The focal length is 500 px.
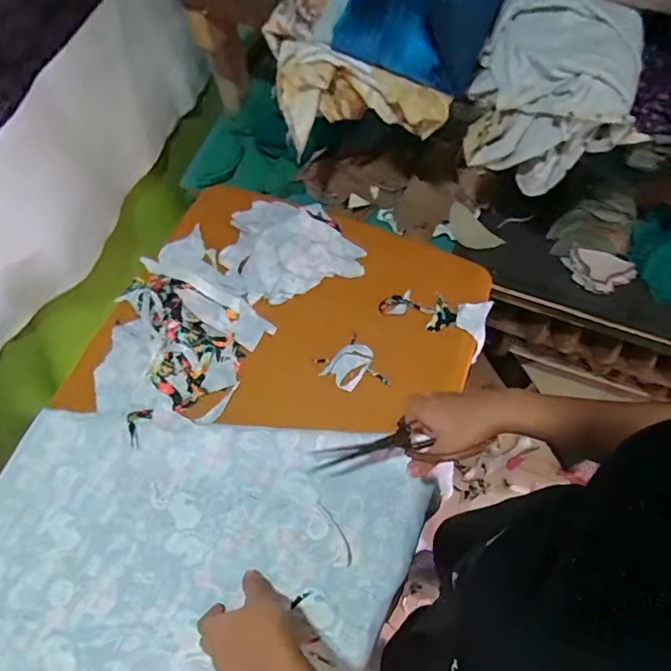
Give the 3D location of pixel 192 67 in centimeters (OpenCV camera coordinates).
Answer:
(-24.9, -47.4, 100.9)

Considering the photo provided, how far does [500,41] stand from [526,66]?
0.05 metres

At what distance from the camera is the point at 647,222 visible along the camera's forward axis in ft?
2.70

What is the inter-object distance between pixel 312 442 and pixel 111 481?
0.799 feet

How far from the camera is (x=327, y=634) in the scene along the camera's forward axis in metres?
0.49

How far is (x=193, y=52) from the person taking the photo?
3.226 feet

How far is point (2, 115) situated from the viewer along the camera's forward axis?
71.0 centimetres

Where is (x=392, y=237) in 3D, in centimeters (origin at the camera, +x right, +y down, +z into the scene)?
(9.0, -13.8, 75.2)

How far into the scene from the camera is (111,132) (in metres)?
0.88

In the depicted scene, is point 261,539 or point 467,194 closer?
point 261,539

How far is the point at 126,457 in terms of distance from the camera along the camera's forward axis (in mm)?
616

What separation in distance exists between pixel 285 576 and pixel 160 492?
18.3 cm

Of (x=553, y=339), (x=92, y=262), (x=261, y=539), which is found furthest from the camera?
(x=553, y=339)

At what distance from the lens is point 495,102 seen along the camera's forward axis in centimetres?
64.3

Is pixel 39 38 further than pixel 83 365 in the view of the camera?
No

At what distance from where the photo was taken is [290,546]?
542 millimetres

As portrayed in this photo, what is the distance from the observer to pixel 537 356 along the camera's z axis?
1231 millimetres

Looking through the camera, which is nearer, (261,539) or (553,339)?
(261,539)

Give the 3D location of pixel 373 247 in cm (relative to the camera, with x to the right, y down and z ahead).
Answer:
(6.0, -12.2, 75.0)

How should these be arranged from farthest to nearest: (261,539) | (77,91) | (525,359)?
(525,359) → (77,91) → (261,539)

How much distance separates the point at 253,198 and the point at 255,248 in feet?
0.39

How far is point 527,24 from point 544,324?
0.56 metres

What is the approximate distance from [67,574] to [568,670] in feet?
1.73
